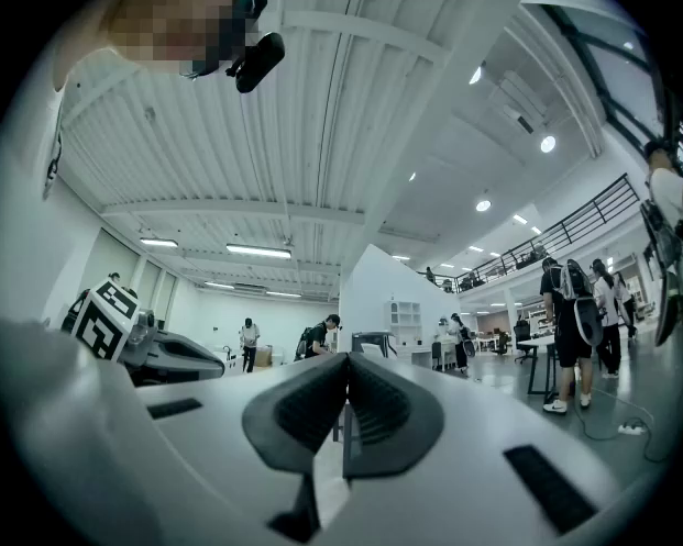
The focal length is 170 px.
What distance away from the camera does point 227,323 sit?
531.9 cm

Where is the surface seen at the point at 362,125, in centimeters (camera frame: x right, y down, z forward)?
(17.4, -131.1, 118.0)

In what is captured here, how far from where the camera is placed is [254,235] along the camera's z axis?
114.65 inches

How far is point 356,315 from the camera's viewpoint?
3.814 m

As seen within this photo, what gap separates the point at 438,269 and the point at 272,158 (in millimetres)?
11094

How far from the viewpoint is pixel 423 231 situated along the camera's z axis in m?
7.518

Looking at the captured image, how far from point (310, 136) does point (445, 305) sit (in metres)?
5.738

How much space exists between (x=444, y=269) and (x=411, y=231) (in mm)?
4420

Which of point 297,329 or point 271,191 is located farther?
point 297,329

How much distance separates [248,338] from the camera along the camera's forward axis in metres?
4.120

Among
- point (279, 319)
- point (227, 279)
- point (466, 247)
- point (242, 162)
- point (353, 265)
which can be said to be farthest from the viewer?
point (466, 247)

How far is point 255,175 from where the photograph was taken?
1685 mm

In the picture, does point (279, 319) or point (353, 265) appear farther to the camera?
point (279, 319)

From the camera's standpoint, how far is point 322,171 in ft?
5.472

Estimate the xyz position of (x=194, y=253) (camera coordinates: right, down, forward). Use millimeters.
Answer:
(-3876, -511, 3560)

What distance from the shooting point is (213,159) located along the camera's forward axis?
1408mm

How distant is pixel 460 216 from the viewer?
20.120 ft

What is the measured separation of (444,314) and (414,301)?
4.414 ft

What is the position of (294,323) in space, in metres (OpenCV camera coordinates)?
(-1.735, 1.851, 5.848)

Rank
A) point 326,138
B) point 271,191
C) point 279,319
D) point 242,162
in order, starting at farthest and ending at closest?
1. point 279,319
2. point 271,191
3. point 242,162
4. point 326,138

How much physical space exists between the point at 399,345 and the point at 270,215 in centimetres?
401.8

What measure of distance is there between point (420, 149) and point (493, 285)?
22.161 feet

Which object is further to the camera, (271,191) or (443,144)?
(443,144)
